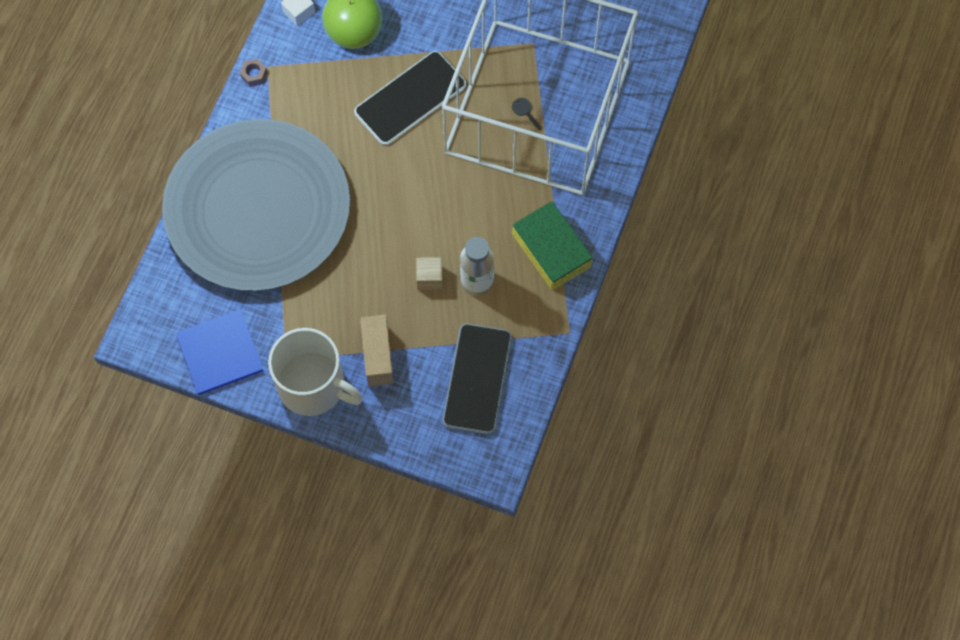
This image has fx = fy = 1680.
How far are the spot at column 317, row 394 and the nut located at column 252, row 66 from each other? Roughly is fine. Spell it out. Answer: Fifty-two centimetres
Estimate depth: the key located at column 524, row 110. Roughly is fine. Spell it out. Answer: Two hundred thirty centimetres
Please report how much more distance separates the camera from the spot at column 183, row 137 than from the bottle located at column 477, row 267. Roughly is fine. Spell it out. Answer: Eighty-eight centimetres
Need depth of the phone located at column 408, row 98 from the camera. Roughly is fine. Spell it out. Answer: Two hundred thirty centimetres
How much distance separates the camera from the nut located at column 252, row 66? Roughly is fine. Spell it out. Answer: Two hundred thirty-two centimetres
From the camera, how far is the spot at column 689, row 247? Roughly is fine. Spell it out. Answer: Two hundred ninety-three centimetres
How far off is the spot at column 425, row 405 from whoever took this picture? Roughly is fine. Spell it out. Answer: Two hundred sixteen centimetres
